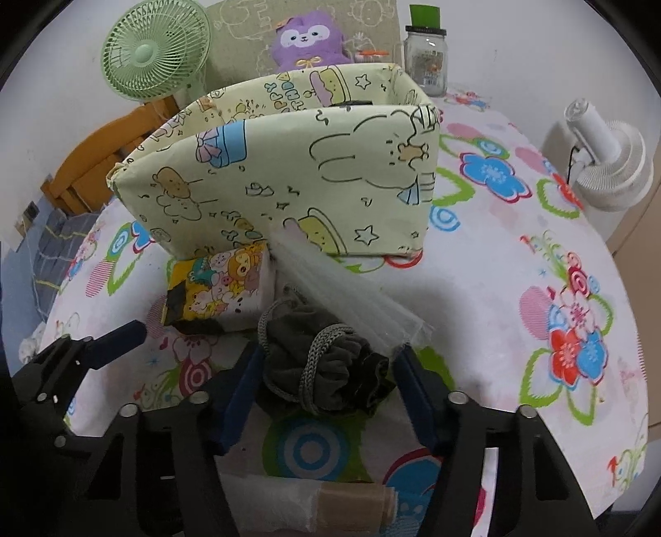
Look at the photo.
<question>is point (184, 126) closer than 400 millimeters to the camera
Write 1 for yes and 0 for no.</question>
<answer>1</answer>
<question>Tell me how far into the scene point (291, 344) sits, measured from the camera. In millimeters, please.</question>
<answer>I'd estimate 114 millimeters.</answer>
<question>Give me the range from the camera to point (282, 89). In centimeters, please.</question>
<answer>The camera is 18.5 centimeters from point (282, 89).</answer>
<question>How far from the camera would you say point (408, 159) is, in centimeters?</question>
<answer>Point (408, 159) sits about 9.6 centimeters away.</answer>
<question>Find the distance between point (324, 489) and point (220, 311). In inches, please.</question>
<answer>It's about 4.2 inches.</answer>
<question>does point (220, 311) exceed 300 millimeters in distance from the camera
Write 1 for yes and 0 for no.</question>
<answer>0</answer>
